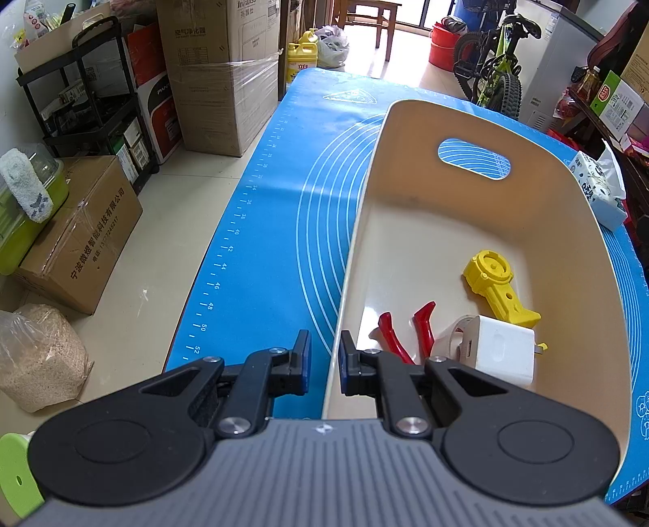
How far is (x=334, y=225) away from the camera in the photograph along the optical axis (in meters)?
0.297

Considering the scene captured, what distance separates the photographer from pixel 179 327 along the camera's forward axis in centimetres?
22.9

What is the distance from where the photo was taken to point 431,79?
5.245 ft

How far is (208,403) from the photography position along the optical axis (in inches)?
2.75

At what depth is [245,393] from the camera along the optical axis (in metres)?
0.069

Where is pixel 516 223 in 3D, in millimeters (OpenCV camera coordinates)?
(215, -47, 292)

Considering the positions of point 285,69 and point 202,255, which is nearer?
point 202,255

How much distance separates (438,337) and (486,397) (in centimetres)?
18.0

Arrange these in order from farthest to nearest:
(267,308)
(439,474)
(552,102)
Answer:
(552,102), (267,308), (439,474)

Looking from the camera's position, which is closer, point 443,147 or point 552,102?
point 443,147

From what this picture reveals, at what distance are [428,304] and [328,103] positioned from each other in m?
0.346

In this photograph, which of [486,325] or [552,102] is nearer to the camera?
[486,325]

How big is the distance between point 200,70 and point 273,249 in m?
0.797

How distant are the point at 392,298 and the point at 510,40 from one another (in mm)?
1021

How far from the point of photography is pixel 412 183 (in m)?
0.298

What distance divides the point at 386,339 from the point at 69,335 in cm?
77.6

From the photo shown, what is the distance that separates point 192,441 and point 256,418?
0.016 metres

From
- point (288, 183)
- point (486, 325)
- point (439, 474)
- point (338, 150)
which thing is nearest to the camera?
point (439, 474)

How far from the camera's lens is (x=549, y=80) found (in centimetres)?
95.2

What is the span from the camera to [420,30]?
7.274 ft

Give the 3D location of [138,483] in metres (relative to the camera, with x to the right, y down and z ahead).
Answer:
(-0.034, 0.040, 0.036)

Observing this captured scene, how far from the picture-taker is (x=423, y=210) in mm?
313

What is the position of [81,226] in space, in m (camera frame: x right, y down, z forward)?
(-0.612, -0.099, 0.572)
